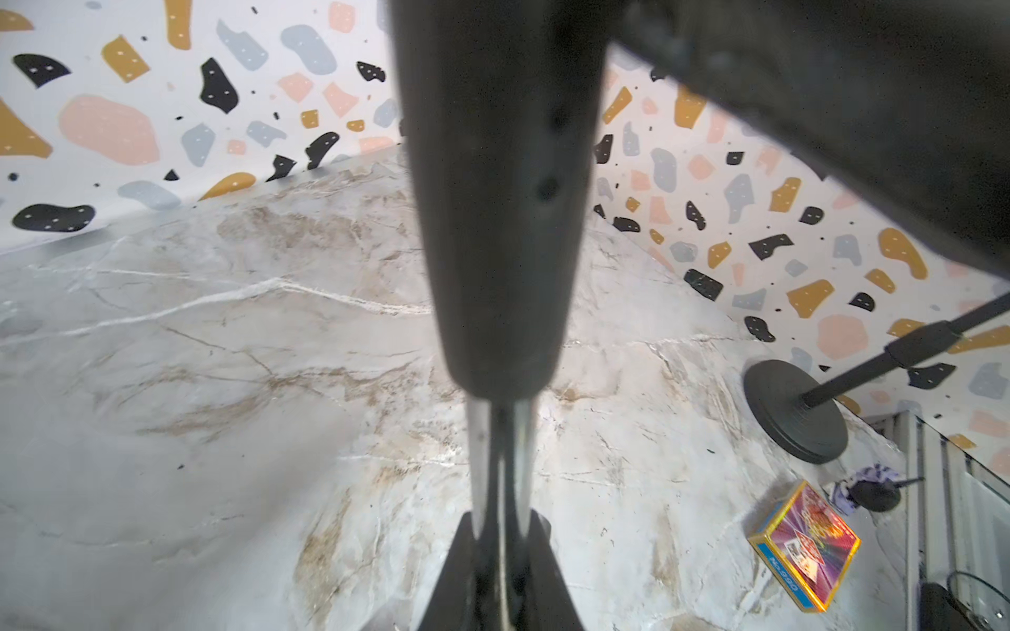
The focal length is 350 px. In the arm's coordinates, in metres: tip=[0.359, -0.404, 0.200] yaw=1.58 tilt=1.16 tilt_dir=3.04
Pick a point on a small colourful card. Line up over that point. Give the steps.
Small colourful card: pixel (805, 542)
Where the gripper would land: (426, 591)
Gap right in the picture ~ 0.316 m
Gap up in the picture ~ 0.036 m
Picture right, in the arm's axes = (cos(yaw), sin(yaw)) = (cos(1.58), sin(1.58)) = (-0.009, 1.000)
Picture up, in the arm's axes = (-sin(yaw), cos(yaw)) = (-1.000, -0.009)
Move = gap right * picture right + gap up * picture up = 0.316 * (-0.009, 1.000) + 0.036 * (-1.000, -0.009) = (-0.039, 0.316) m
New position = tip + move = (0.359, -0.404) + (-0.039, 0.316) = (0.320, -0.088) m
Distance to move = sqrt((-0.039)**2 + 0.316**2) = 0.318 m
Lined up already (within 0.02 m)? 0.318 >= 0.02, so no
